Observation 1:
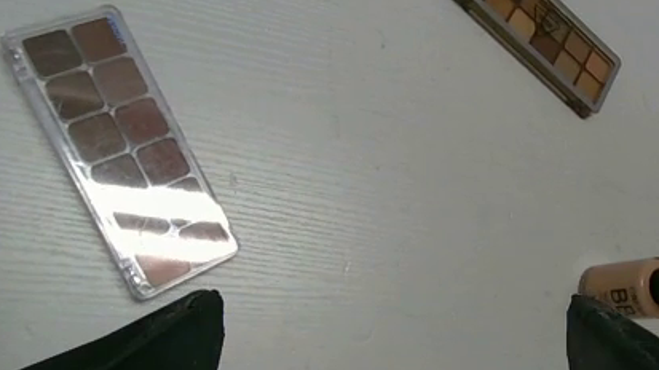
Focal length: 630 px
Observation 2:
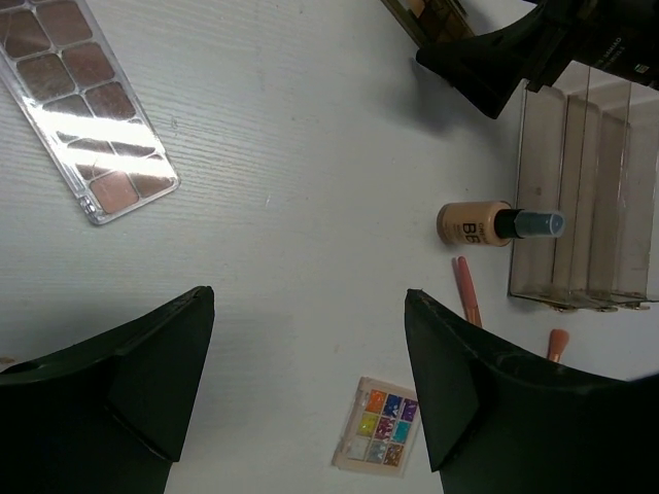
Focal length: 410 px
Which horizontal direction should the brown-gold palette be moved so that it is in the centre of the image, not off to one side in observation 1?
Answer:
left
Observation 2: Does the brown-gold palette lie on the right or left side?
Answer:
left
